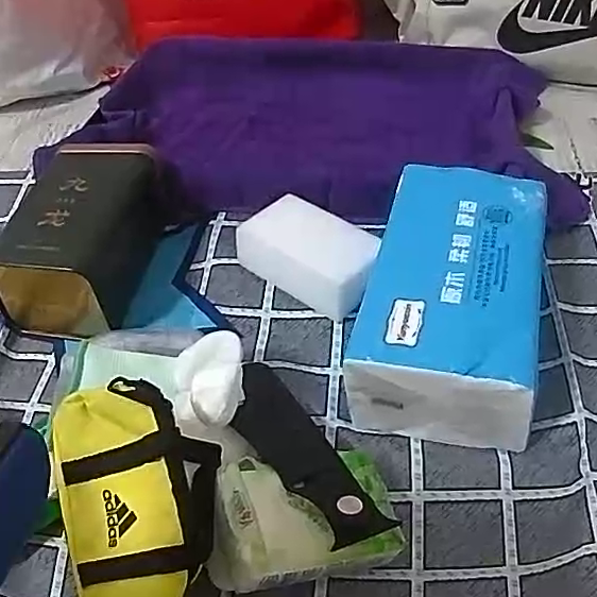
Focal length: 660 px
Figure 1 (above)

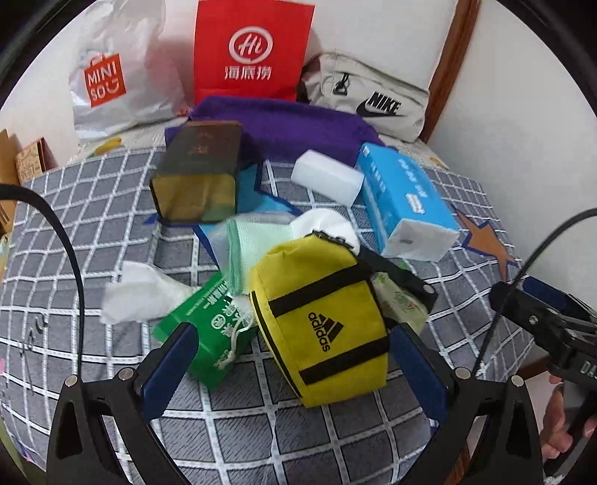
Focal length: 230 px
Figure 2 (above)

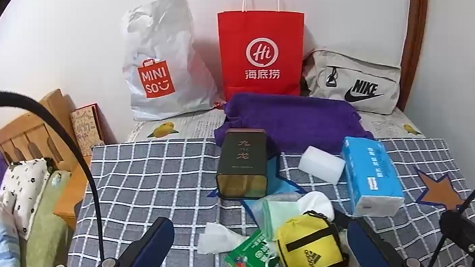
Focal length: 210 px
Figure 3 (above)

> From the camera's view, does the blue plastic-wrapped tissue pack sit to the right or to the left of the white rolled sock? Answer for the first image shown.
right
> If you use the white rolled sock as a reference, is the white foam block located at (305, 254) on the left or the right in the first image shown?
right
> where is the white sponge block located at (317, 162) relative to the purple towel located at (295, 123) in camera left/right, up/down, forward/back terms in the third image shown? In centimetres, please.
1.7 to the right; 9.9 down; 14.8 back
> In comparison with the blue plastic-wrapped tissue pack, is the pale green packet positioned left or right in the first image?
left
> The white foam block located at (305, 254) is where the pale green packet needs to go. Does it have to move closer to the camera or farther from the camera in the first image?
farther
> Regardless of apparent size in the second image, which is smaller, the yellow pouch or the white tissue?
white tissue
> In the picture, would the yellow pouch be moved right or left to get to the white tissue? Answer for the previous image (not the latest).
left
